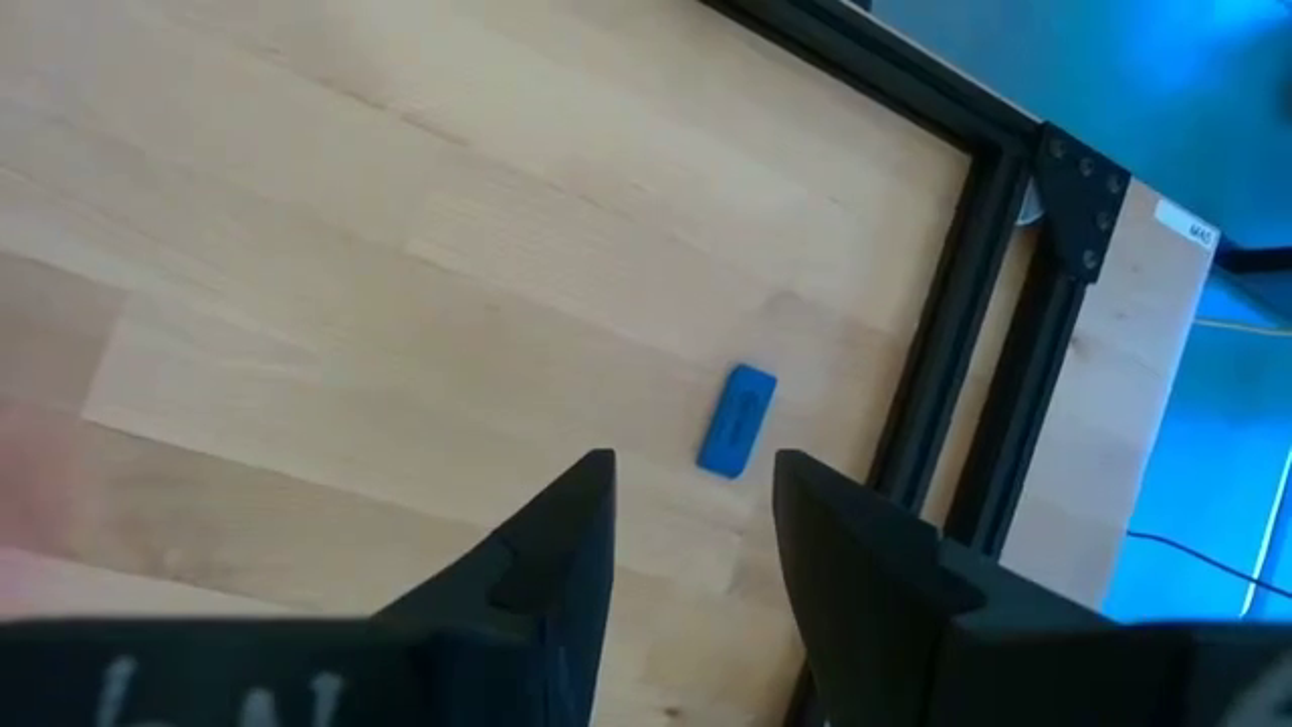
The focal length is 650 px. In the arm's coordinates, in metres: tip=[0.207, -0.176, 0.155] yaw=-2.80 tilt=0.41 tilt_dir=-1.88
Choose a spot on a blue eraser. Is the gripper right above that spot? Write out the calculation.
Blue eraser: pixel (751, 384)
Going straight down, the gripper lands at: (569, 391)
Error right in the image ≈ 0.082 m
Error up in the image ≈ 0.002 m
Image right, in the arm's axes = (cos(yaw), sin(yaw)) = (cos(-2.80), sin(-2.80)) = (-0.942, -0.335)
Image up, in the arm's axes = (-sin(yaw), cos(yaw)) = (0.335, -0.942)
Move = error right × image right + error up × image up = 0.082 × (-0.942, -0.335) + 0.002 × (0.335, -0.942) = (-0.077, -0.029) m
Target = tip + move = (0.207, -0.176) + (-0.077, -0.029) = (0.130, -0.205) m
Length of the move = √((-0.077)² + (-0.029)²) = 0.082 m
Lined up (within 0.02 m)? 0.082 ≥ 0.02, so no
